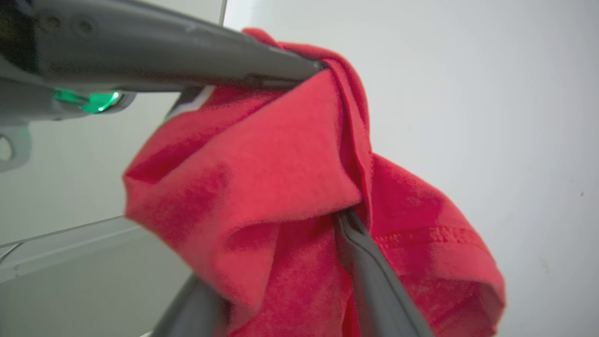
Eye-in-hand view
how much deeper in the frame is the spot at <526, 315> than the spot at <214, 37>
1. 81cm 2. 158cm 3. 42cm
3
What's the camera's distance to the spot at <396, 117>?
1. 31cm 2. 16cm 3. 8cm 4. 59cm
4
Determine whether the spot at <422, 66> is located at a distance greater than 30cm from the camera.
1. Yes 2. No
1
